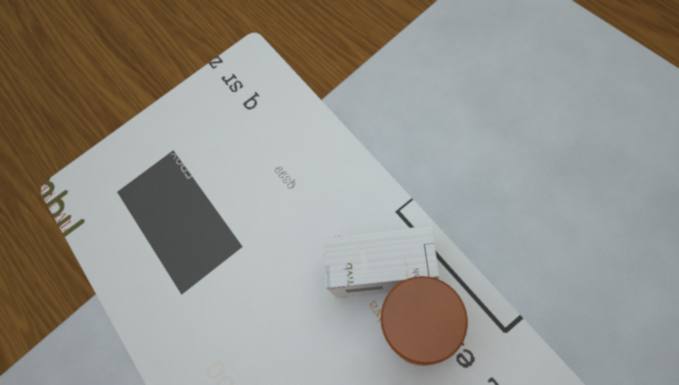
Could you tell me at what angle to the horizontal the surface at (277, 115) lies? about 0 deg
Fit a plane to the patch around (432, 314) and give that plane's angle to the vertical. about 90 deg
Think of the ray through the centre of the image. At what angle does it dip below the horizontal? about 68 deg
